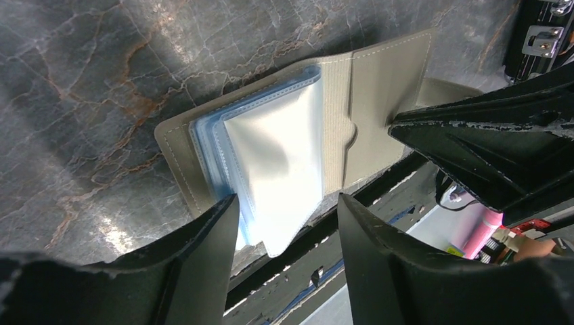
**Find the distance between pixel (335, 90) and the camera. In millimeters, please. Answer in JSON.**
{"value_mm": 159}

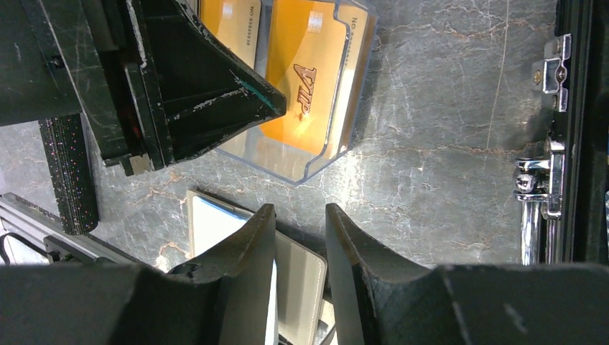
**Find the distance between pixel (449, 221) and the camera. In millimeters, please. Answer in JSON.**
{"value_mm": 191}

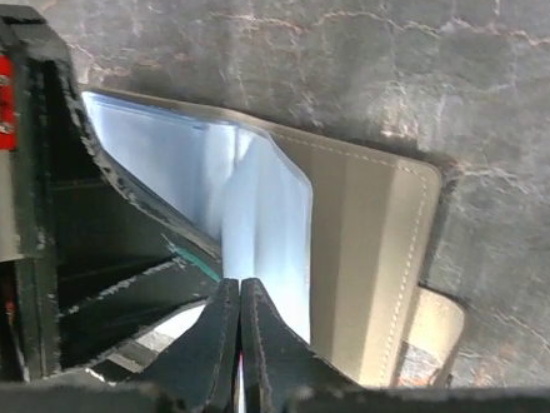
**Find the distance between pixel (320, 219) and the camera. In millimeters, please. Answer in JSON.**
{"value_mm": 193}

